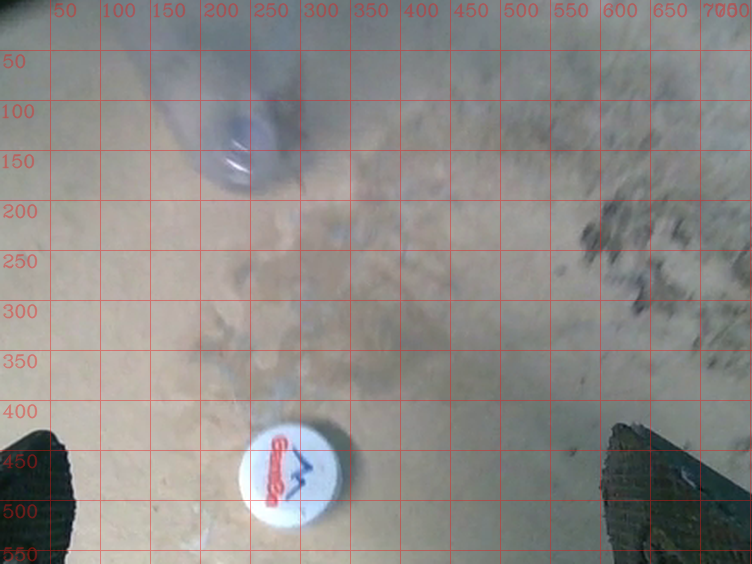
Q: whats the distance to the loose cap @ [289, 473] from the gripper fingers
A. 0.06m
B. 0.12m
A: B. 0.12m
